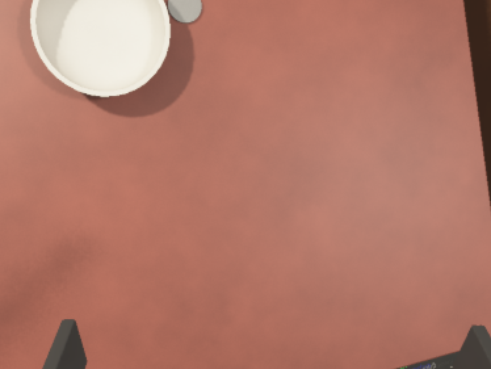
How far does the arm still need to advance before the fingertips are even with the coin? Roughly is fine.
26 cm

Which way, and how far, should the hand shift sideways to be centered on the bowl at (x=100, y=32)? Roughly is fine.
Left 10 cm

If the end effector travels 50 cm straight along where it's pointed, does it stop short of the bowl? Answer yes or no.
No

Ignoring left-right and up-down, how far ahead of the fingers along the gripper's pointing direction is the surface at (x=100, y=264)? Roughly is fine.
17 cm

